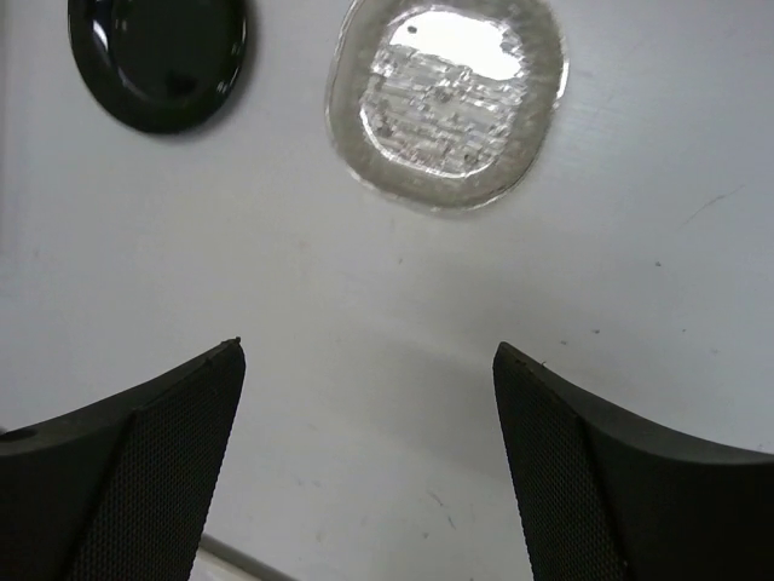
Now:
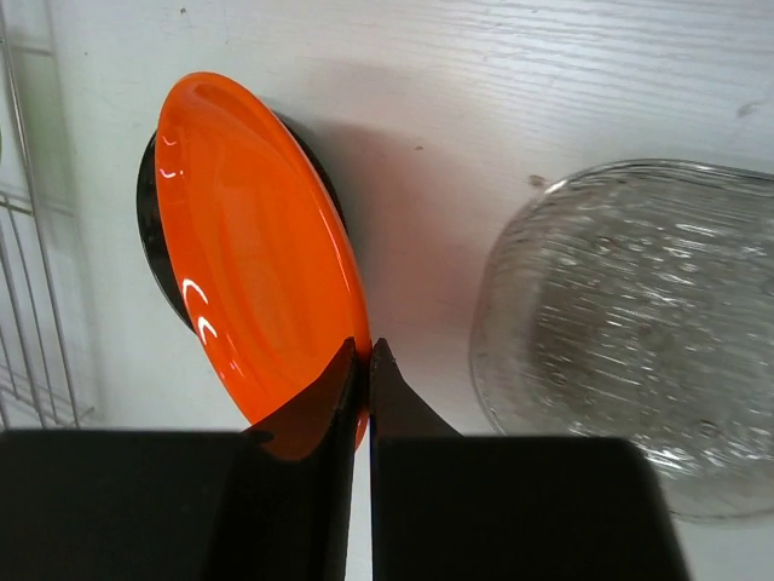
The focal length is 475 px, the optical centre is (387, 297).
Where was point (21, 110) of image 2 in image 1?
out of view
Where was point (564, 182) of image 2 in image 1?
out of view
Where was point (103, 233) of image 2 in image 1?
[23, 35]
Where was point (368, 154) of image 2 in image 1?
out of view
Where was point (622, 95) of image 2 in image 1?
out of view
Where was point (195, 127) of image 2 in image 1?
out of view
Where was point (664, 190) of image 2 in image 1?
out of view
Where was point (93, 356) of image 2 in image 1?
out of view
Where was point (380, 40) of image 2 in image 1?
out of view
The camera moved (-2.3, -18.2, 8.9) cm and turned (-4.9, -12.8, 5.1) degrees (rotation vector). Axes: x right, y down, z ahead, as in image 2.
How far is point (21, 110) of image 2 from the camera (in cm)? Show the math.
Match in image 1: out of view, so can't triangulate
Estimated depth ≈ 33.5 cm
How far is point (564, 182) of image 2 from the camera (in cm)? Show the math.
Match in image 1: out of view, so can't triangulate
Estimated depth ≈ 19.5 cm
